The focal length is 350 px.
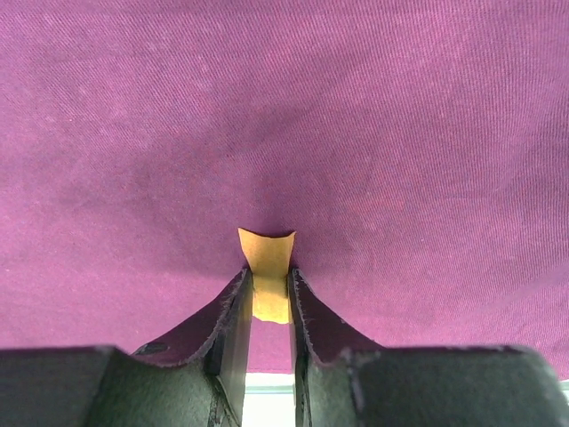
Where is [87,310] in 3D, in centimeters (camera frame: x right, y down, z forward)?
(-9.8, 4.6, 16.6)

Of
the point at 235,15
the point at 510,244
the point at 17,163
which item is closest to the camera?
the point at 235,15

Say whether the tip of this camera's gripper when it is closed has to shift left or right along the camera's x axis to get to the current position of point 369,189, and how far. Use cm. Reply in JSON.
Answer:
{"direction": "right", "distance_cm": 3.5}

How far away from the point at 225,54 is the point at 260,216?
56 millimetres

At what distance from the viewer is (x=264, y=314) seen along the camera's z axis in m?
0.16

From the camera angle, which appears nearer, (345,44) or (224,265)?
(345,44)

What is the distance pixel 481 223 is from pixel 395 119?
0.06 meters

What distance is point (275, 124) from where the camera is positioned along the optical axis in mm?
100

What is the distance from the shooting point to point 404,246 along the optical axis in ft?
0.44

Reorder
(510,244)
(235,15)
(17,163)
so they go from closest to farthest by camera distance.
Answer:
1. (235,15)
2. (17,163)
3. (510,244)

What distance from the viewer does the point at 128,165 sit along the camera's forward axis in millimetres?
109

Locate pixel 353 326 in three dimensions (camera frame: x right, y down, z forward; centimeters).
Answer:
(3.1, 5.5, 17.2)

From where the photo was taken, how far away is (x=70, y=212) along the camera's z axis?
123 mm

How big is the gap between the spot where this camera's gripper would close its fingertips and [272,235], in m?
0.03

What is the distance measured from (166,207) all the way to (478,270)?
0.12 m

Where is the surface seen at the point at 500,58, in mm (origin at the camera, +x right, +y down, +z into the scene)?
(52, -39, 86)

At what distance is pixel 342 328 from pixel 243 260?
6.5cm

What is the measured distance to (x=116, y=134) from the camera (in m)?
0.10

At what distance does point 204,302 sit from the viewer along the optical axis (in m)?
0.16

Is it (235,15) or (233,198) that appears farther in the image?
(233,198)

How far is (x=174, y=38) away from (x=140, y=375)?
0.08m

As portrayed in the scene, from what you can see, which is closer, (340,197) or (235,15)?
(235,15)

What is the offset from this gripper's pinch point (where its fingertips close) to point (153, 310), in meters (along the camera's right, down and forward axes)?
(-0.058, 0.021, 0.018)

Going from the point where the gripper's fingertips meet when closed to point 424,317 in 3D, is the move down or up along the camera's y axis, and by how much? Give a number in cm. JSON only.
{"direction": "down", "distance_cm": 2.4}

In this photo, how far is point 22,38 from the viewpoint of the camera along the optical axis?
0.08 meters

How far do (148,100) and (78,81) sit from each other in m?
0.02

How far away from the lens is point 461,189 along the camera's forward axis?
114 mm
